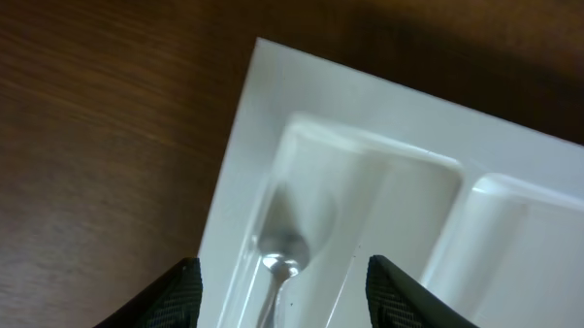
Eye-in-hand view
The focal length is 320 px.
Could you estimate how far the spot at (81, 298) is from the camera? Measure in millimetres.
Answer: 185
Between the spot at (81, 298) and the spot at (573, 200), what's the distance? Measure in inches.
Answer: 10.1
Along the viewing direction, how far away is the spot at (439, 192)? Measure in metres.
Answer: 0.174
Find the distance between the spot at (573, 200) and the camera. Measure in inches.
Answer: 5.1
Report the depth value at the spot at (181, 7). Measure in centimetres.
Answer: 15.6
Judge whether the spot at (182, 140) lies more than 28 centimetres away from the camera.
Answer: nope
